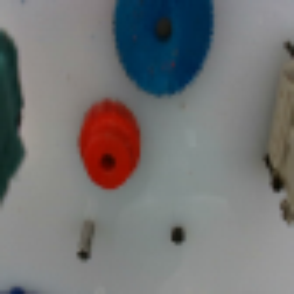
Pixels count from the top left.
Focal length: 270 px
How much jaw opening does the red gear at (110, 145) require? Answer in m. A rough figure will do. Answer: Something like 0.05 m.
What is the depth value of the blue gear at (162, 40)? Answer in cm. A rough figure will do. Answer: Maybe 20 cm.
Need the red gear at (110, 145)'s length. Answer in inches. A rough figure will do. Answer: It's 3 in long.
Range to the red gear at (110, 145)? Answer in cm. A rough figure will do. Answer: Somewhere near 22 cm.
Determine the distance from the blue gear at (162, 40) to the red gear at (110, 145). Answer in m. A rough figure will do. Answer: ~0.09 m
